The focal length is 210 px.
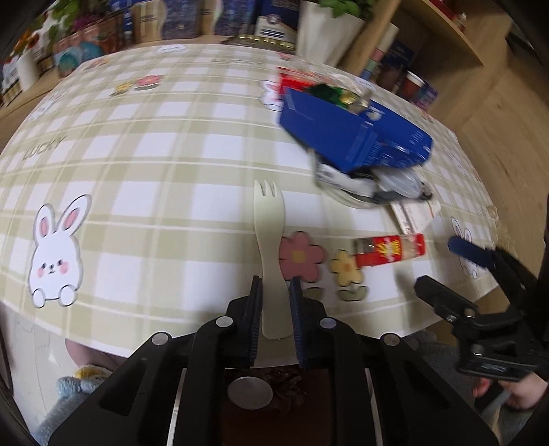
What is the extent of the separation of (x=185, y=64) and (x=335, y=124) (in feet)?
0.978

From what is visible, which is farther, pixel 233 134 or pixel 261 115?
pixel 261 115

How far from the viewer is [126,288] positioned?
10.7 cm

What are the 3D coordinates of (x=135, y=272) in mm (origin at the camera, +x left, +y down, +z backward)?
(89, 29, -114)

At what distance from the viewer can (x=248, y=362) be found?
0.065m

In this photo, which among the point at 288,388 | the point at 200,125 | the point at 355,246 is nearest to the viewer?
the point at 355,246

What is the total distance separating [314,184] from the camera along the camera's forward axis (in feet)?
0.600

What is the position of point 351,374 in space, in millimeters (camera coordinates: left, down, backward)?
(-24, 46, -51)

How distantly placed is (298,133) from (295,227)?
0.094m

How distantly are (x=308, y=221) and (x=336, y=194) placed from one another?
0.119 feet

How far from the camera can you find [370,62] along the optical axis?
42.4cm

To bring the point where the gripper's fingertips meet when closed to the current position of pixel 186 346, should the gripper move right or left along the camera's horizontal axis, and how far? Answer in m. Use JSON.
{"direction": "left", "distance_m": 0.034}

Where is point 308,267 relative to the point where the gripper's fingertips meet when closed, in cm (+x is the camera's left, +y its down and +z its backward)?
(-2.6, -0.7, -1.5)

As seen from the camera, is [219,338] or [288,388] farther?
[288,388]

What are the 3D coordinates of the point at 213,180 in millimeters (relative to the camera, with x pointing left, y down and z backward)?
(47, -37, -159)

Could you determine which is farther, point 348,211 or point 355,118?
point 348,211

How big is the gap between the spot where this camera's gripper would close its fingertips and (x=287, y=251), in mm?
27

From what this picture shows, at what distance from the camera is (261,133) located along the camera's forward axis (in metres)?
0.198

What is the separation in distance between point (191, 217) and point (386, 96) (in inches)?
21.23

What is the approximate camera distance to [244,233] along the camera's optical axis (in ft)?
0.478

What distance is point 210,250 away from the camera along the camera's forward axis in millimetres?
134

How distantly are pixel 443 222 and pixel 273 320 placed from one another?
265 millimetres

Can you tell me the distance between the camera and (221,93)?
0.222 meters

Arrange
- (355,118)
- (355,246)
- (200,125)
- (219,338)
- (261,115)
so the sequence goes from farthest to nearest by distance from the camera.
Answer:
(261,115) → (200,125) → (355,246) → (355,118) → (219,338)

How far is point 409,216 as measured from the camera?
179 mm

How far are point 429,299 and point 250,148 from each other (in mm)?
194

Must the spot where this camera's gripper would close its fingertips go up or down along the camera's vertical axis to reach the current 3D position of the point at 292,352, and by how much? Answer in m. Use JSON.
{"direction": "down", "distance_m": 0.044}
